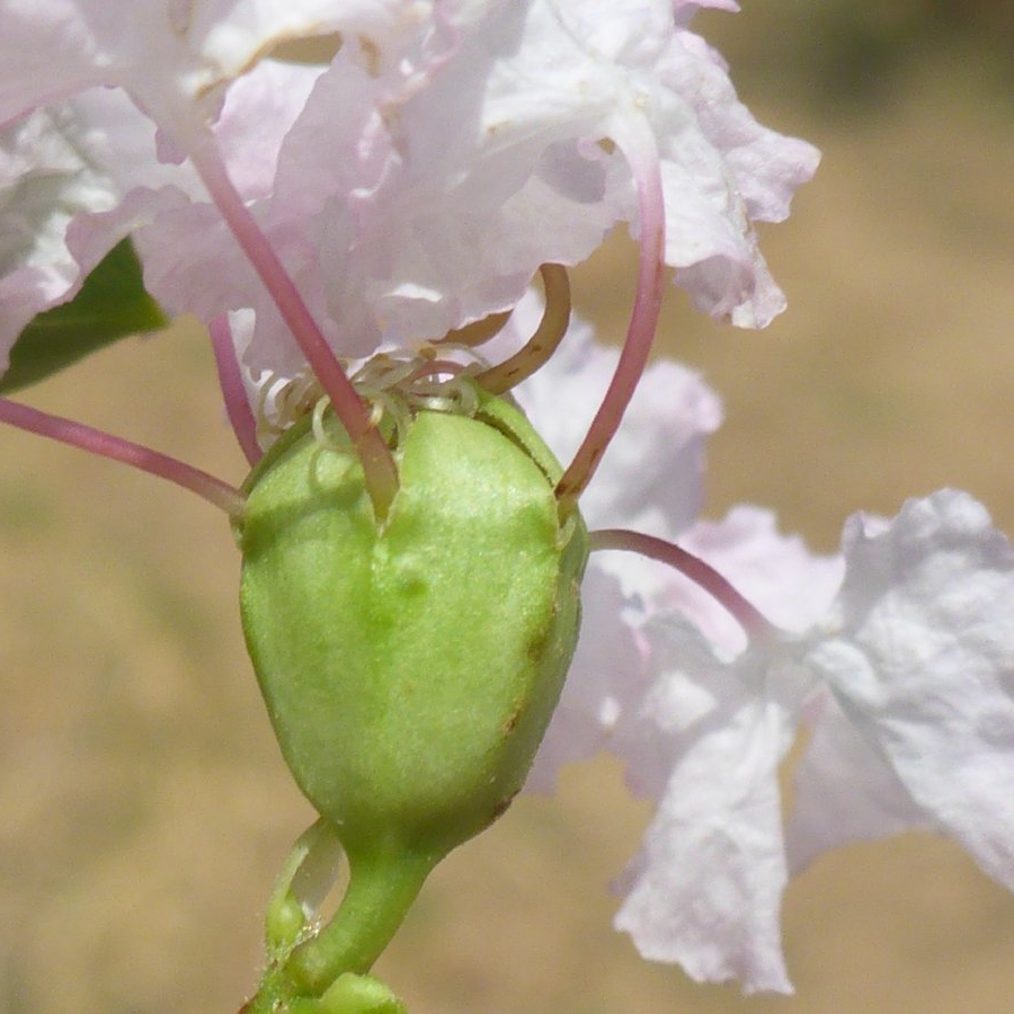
For this image, determine the depth of the white crinkled petal @ x=708, y=818. About 65 millimetres from the camera.
Tell me how far it is between the surface at x=682, y=666 and the developing fruit capsule @ x=410, y=643. About 15 millimetres apart.
Guess how far the cluster of stamens @ x=377, y=390 is from the lens. 56 millimetres.
distance from camera to the developing fruit capsule @ x=410, y=643? It's 53 millimetres away.
From where this photo was taken, how far away is the surface at x=869, y=597? That's 61 millimetres.
Quick one: depth of the surface at x=266, y=348? Estimated at 57 millimetres.
